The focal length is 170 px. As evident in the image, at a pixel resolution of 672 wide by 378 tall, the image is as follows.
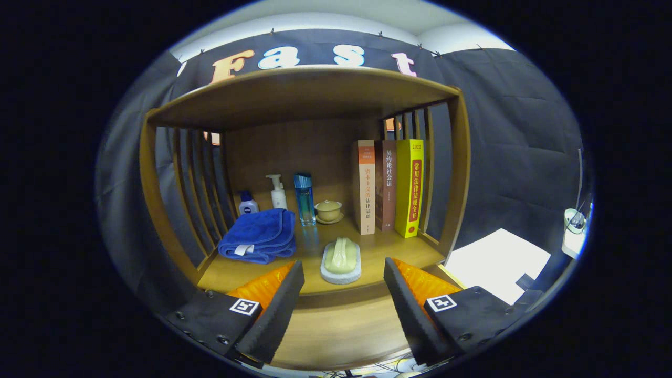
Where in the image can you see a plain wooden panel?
(336, 325)

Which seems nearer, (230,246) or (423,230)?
(230,246)

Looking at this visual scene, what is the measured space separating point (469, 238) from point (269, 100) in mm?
1435

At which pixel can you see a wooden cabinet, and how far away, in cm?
(462, 173), 24.8 cm

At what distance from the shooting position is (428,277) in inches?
3.89

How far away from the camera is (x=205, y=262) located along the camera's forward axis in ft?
0.920

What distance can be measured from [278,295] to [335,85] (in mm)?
304

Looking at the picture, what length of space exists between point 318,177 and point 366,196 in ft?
0.665

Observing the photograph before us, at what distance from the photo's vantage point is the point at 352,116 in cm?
48.5

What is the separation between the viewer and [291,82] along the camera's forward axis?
0.188 meters

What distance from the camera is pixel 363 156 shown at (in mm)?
394

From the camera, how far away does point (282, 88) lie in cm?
20.5

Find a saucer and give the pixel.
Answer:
(329,220)

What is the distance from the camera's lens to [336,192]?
22.94 inches

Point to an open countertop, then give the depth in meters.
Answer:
[388,249], 0.373 meters

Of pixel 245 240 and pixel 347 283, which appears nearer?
pixel 347 283

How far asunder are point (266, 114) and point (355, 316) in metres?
0.581

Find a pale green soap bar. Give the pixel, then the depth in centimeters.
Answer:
[341,254], 28.7 centimeters

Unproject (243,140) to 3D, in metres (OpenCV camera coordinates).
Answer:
(-0.315, -0.206, 0.465)

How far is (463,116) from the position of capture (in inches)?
8.24

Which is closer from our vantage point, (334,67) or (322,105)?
(334,67)

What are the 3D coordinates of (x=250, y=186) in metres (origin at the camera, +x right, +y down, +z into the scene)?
(-0.297, -0.035, 0.513)
